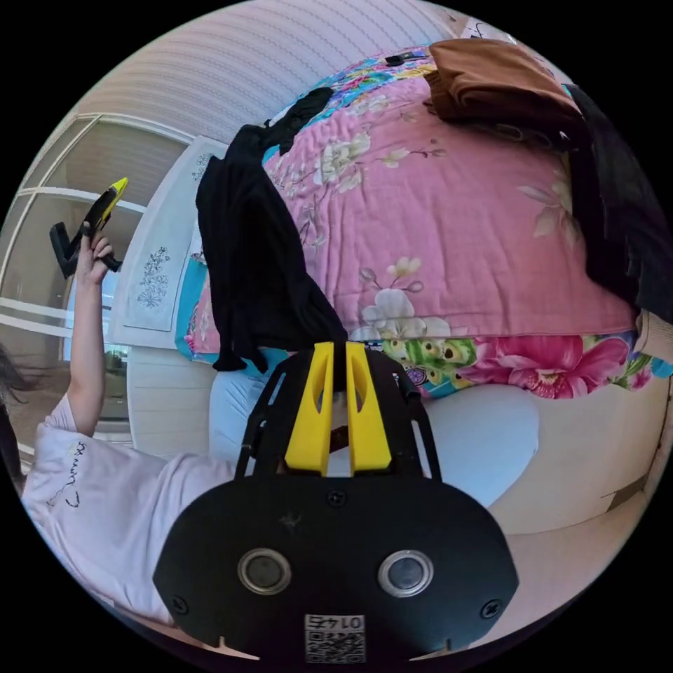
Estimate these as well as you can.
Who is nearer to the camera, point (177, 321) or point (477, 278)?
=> point (477, 278)
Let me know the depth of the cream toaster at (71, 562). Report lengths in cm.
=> not found
